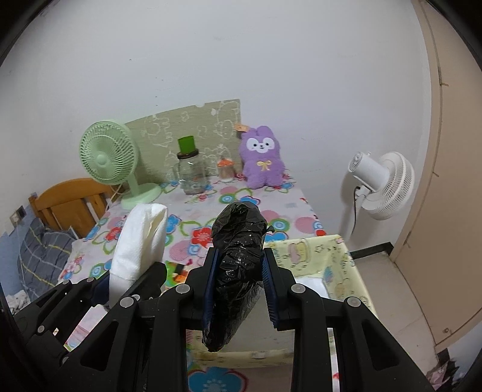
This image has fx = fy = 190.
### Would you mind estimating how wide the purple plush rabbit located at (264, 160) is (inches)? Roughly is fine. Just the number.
5

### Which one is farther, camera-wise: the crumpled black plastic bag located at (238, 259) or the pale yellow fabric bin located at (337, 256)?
pale yellow fabric bin

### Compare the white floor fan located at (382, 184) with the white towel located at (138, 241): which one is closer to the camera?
white towel

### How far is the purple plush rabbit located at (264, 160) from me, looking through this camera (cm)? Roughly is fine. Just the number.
57

